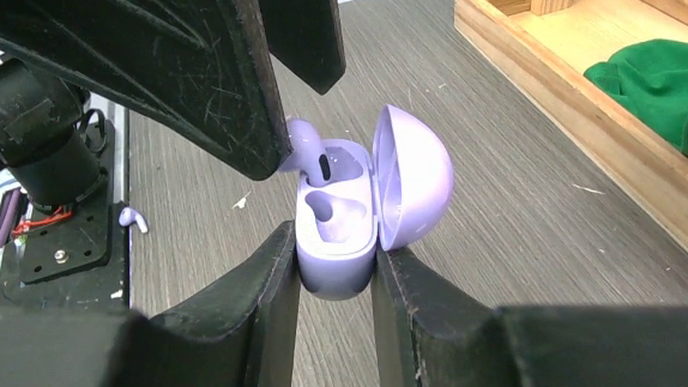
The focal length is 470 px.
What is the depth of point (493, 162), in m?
0.416
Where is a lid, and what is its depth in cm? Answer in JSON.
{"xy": [411, 159], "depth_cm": 11.1}
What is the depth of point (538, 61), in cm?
43.4
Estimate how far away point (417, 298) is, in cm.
8.6
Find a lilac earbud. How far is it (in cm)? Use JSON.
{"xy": [307, 158], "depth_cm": 12.4}
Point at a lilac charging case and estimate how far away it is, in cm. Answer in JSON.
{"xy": [385, 200], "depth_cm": 12.1}
